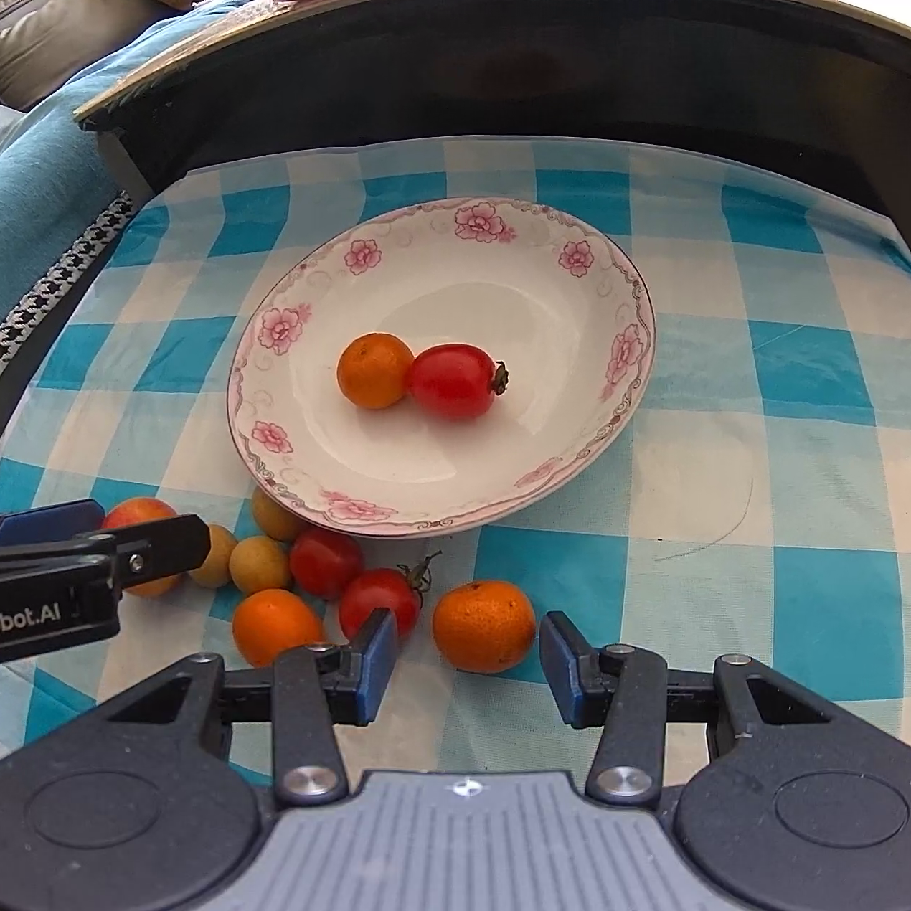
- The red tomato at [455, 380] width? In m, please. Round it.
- around 0.03 metres
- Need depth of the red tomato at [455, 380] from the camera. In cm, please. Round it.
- around 20 centimetres
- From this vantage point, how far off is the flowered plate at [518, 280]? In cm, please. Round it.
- around 24 centimetres
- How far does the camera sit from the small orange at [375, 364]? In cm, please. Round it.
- around 21 centimetres
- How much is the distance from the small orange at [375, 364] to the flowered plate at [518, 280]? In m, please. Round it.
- around 0.09 metres
